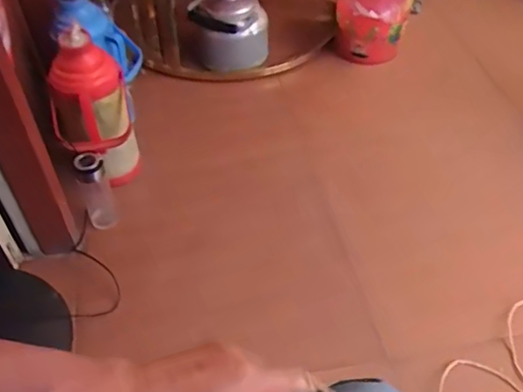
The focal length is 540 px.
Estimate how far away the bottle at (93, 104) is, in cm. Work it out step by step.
Edge pixels: (81, 27), (111, 184)
True size ≈ 35.5 cm
Apparent size = sqrt((111 - 81)^2 + (184 - 27)^2) = 160 px
Depth = focal length * true size / apparent size = 540 * 35.5 / 160 = 119.8 cm
